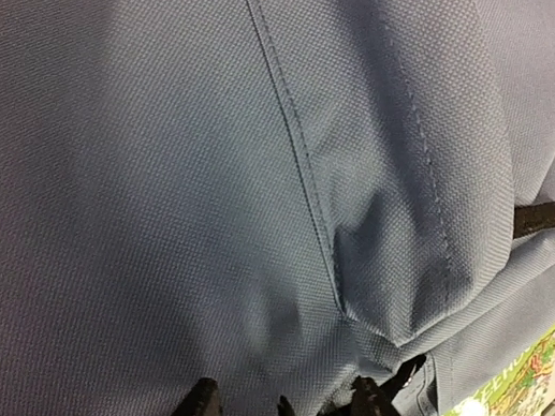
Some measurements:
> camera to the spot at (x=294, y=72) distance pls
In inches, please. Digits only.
3.6
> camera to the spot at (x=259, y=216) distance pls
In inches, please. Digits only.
4.0
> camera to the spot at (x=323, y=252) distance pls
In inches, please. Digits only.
4.3
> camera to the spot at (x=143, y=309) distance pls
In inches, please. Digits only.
3.4
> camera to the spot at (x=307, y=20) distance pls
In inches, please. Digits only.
3.4
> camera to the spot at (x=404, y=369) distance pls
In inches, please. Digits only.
5.2
